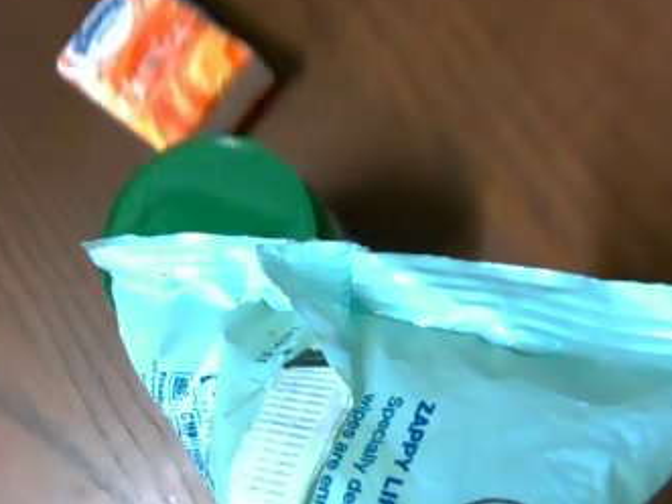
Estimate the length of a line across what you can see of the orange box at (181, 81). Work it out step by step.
Real size ≈ 7.2 cm
Endpoints: (92, 11), (234, 122)
Size in the image = √((234 − 92)² + (122 − 11)²) = 180 px
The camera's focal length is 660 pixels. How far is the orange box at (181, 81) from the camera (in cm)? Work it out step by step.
Depth = focal length × real size / size in the image = 660 × 7.2 / 180 = 26.4 cm
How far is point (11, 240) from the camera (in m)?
0.29
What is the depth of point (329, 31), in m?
0.28
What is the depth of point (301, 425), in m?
0.07
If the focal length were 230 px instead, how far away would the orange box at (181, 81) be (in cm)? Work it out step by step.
Depth = focal length × real size / size in the image = 230 × 7.2 / 180 = 9.2 cm
